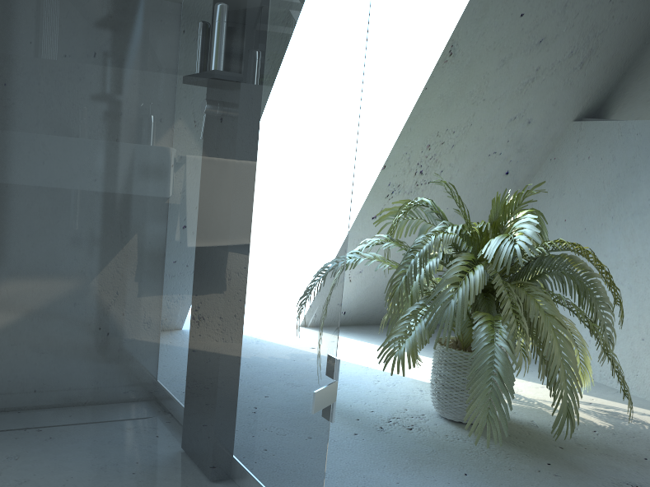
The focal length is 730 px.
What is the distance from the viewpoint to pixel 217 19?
1.01 meters

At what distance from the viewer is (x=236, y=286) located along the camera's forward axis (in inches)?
44.7

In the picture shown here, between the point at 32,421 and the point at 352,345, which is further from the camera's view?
the point at 352,345

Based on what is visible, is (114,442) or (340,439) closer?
(114,442)

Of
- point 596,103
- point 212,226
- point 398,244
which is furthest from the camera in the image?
point 596,103

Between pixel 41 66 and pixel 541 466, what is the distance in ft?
6.55

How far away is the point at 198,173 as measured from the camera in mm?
1014

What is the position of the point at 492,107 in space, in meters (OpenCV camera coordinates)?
(0.77, -0.62, 3.33)

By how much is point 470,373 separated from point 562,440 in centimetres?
66

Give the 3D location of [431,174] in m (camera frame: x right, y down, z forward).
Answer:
(0.51, -0.33, 3.52)

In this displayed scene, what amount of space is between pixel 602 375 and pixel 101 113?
10.0 feet

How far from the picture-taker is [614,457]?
7.84 ft

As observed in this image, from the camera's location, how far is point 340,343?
3718mm

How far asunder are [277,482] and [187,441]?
334mm

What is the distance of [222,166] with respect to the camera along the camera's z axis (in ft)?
3.48

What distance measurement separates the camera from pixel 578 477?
2.19 metres

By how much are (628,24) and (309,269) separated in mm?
2567

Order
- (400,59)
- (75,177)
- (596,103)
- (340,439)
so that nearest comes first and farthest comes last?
(75,177)
(340,439)
(400,59)
(596,103)

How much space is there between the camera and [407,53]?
323cm

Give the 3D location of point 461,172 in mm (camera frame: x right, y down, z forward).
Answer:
(673, -350, 3581)

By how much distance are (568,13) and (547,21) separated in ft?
0.33

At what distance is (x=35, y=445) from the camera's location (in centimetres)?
81

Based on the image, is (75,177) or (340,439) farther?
(340,439)
